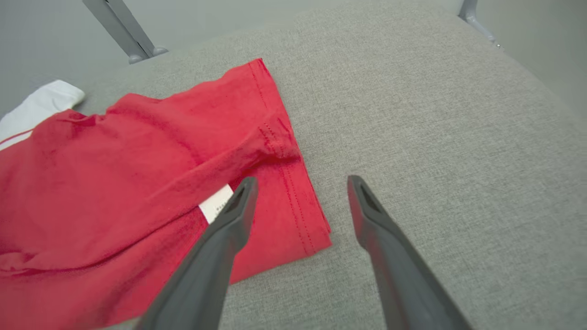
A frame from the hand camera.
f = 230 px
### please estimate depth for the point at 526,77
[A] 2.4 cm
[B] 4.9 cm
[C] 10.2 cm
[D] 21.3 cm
[D]

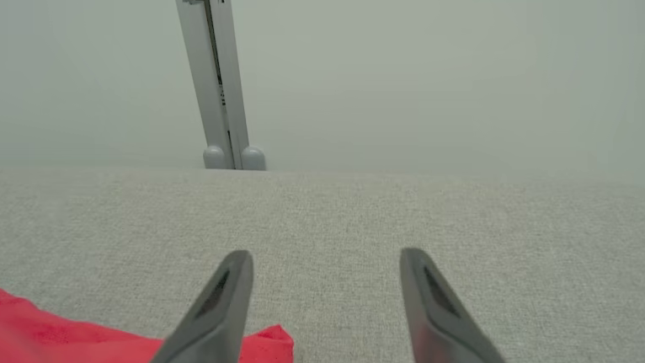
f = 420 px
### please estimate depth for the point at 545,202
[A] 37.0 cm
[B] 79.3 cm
[A]

